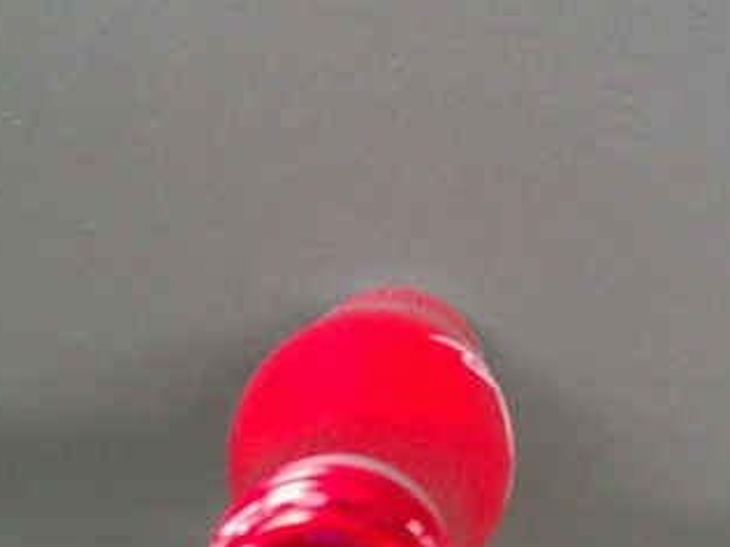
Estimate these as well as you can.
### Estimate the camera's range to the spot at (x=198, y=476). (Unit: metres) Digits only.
0.275

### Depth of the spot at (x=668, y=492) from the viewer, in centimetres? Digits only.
27.0

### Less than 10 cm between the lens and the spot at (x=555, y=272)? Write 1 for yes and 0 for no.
0

